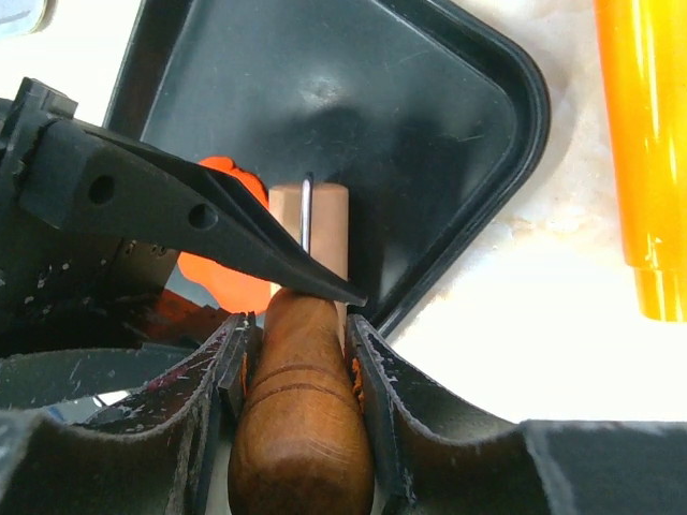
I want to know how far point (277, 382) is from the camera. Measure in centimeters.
~10.6 cm

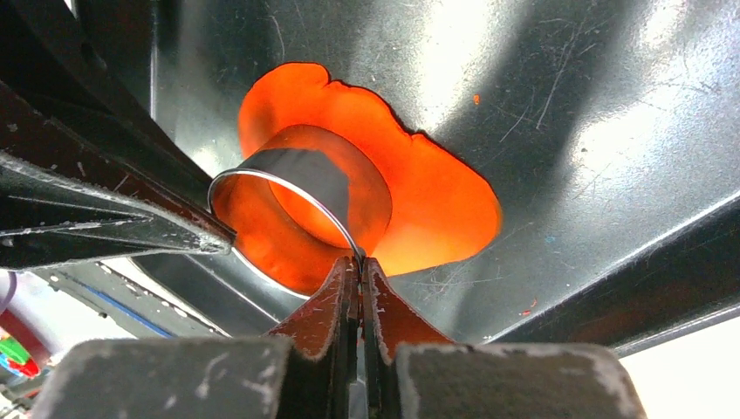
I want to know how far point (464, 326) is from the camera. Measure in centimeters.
~19.2 cm

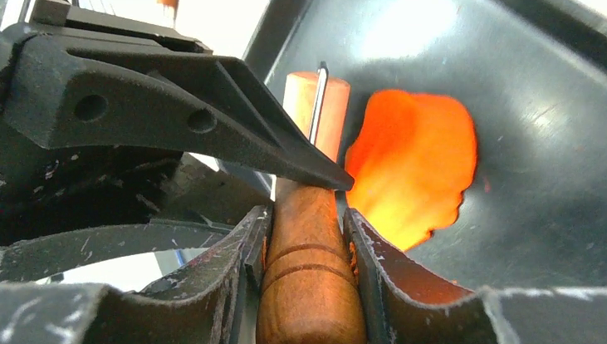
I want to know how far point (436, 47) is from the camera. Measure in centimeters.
~21.1 cm

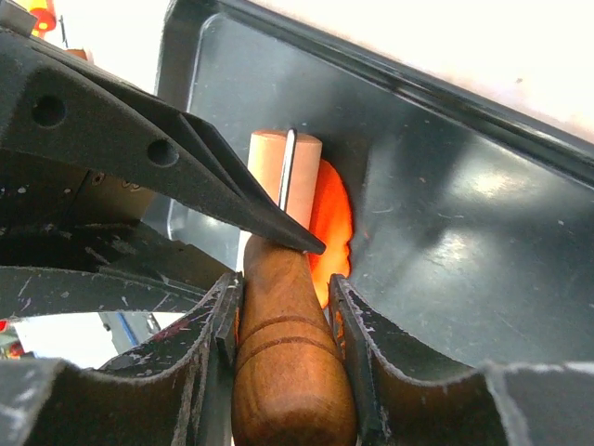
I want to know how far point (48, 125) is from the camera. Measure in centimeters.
~9.2 cm

